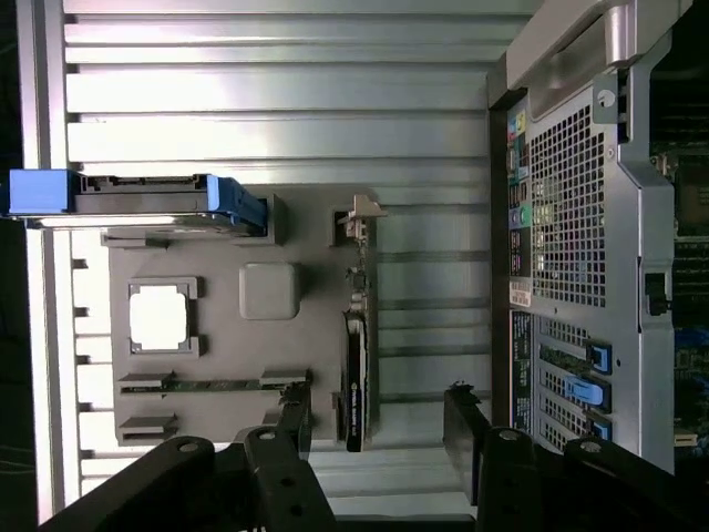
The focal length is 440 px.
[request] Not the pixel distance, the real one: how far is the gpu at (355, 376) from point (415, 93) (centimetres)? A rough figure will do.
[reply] 23 centimetres
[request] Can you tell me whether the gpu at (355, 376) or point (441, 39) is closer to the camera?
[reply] the gpu at (355, 376)
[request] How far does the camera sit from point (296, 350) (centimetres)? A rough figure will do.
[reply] 36 centimetres
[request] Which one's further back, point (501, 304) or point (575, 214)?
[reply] point (501, 304)
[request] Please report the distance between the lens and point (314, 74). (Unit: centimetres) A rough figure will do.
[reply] 36 centimetres
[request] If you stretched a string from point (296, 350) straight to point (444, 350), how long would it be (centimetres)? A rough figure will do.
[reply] 12 centimetres
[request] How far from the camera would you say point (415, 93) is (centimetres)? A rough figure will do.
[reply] 36 centimetres
